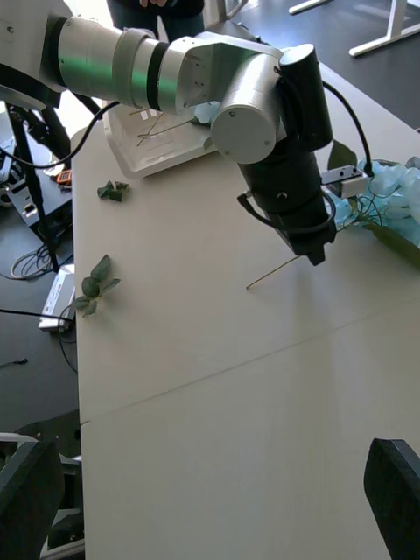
- pixel (327, 38) camera distance: 2456 millimetres.
- 3D dist pixel (48, 75) to pixel (327, 38): 2798 millimetres.
- pixel (48, 75) depth estimate: 366 millimetres.
- camera range to pixel (29, 381): 1384 millimetres.
- farther item, pixel (104, 296) vs pixel (105, 437): Pixel (104, 296).
